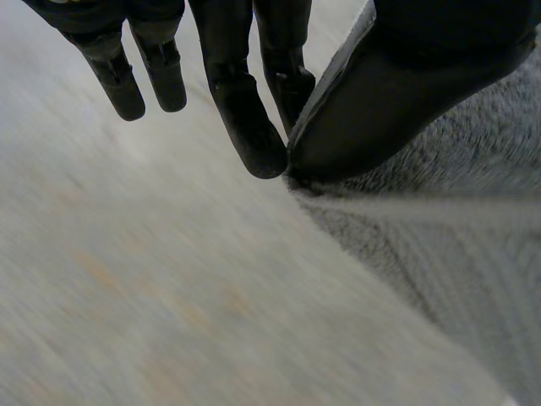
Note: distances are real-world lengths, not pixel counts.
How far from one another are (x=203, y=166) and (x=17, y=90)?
0.37 meters

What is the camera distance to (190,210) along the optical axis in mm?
545

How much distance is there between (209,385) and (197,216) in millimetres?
251

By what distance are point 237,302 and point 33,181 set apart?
39.0 centimetres

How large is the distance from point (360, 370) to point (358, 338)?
43 millimetres

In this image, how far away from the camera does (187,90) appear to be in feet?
2.04

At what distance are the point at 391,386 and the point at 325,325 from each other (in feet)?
0.42

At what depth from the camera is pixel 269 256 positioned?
20.84 inches

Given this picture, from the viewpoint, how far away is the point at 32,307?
479 millimetres

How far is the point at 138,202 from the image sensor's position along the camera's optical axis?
0.54m

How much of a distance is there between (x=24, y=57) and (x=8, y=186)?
0.843 ft

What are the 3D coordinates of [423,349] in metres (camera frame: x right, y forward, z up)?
(0.234, 0.504, -0.220)

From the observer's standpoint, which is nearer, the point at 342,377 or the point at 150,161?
the point at 342,377

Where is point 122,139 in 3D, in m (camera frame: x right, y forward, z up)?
(-0.260, 0.576, 0.115)

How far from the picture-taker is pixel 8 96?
584mm

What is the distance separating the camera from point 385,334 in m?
0.51

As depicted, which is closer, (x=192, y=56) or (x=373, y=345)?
(x=373, y=345)

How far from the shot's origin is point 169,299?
1.626 feet

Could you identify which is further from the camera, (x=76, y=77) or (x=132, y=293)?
(x=76, y=77)

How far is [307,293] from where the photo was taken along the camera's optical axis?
1.690 ft

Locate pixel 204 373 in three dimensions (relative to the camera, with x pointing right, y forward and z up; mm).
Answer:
(-95, 467, -237)
